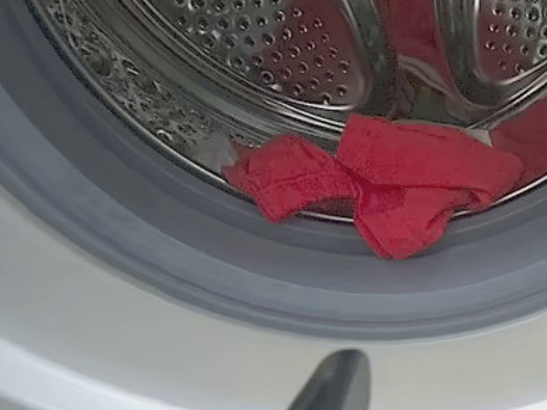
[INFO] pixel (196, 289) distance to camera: 33 cm.
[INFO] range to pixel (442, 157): 35 cm.
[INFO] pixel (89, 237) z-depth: 32 cm.
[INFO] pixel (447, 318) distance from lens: 32 cm.
